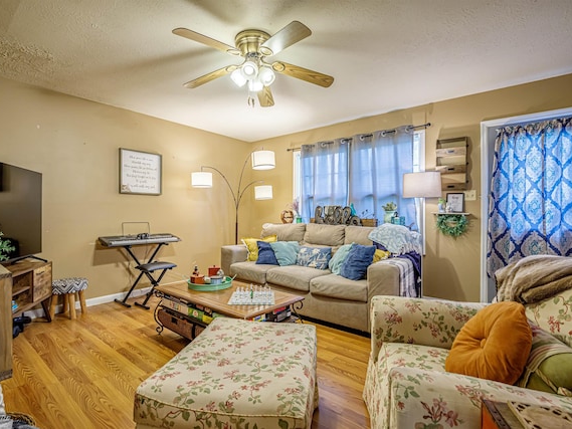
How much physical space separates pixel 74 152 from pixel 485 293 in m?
4.73

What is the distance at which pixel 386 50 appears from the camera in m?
2.45

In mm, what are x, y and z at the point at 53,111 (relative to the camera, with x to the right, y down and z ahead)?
(-2504, -1116, 3183)

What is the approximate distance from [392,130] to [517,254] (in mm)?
1889

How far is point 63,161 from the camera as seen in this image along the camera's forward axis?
327 cm

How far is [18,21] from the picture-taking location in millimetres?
2006

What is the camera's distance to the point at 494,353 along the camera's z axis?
1.10 metres

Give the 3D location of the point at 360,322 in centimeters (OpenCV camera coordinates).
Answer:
(66, 95, 271)

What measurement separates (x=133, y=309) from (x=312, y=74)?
307cm

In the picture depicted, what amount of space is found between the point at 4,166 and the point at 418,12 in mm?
3365

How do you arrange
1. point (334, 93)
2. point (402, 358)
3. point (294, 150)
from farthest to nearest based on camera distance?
point (294, 150)
point (334, 93)
point (402, 358)

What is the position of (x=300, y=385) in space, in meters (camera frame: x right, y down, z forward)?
(0.05, 0.65, 1.16)

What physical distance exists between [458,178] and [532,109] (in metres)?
0.88

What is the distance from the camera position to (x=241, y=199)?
17.5 ft

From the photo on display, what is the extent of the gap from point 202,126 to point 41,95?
6.25 ft

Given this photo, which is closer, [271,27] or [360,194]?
[271,27]

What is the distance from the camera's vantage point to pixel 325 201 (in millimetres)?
4431

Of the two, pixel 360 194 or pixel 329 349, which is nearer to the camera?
pixel 329 349

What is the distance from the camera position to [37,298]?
2.64 meters

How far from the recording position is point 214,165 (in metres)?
4.84

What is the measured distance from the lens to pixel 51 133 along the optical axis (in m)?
3.18

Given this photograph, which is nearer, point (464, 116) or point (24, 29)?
point (24, 29)

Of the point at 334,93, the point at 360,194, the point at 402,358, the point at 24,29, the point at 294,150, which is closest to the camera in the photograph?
the point at 402,358
